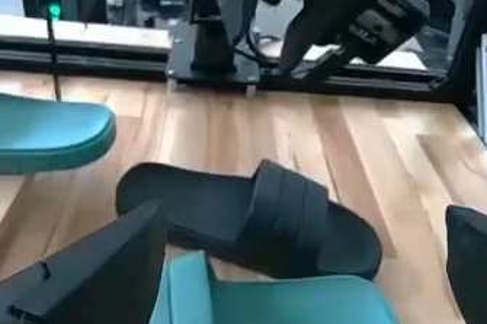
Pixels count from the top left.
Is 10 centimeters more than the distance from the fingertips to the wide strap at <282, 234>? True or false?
False.
